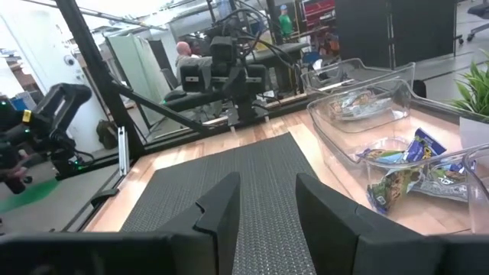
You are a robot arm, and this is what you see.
If I'm the end effector, what's the offset to the plant seen at (474, 88) from my fingertips? Round it. right by 27 cm, then up by 1 cm, then forward by 21 cm
